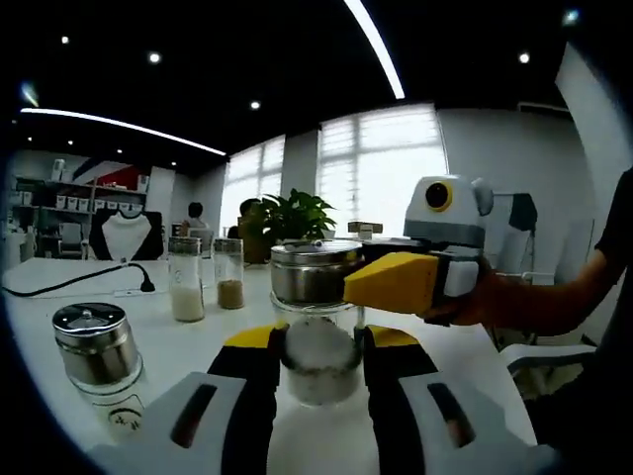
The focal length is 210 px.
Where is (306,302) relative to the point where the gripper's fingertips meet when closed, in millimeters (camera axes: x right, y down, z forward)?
(-4, -23, -42)

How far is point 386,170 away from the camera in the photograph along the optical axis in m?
2.364

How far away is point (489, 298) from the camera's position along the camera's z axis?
133mm

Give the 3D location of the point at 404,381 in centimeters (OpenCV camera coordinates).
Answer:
(2.9, 5.2, 5.7)

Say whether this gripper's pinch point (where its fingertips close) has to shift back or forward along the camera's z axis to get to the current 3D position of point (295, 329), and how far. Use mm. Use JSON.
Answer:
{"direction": "back", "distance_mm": 38}

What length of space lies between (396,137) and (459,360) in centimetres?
267.7

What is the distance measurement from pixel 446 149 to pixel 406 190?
0.722 m

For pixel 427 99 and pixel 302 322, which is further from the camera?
pixel 427 99

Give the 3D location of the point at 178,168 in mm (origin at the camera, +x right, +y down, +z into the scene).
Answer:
(-3645, -1701, 4117)

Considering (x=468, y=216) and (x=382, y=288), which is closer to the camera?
(x=382, y=288)

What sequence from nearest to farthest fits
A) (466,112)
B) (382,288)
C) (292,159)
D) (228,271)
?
(382,288), (228,271), (466,112), (292,159)

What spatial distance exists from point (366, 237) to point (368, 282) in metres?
1.024

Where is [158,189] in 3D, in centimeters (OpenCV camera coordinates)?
(-382.7, -108.8, 363.7)

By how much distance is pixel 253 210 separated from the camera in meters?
0.966

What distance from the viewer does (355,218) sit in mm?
2540

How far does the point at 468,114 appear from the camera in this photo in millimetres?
1767

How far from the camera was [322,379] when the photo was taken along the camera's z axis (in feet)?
0.282

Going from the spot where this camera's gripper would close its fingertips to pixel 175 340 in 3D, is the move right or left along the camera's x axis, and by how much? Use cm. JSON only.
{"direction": "left", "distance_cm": 16.8}

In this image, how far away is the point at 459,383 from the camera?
11.7 centimetres

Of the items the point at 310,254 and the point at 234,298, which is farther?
the point at 234,298

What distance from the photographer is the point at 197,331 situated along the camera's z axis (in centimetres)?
21.2

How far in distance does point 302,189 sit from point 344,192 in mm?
643

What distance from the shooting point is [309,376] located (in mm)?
87

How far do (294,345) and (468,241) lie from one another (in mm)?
145

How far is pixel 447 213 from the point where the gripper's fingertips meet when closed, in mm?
128

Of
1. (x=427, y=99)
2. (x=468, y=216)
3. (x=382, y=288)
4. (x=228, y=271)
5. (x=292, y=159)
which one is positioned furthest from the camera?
(x=292, y=159)

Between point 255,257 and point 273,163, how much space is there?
2700 millimetres
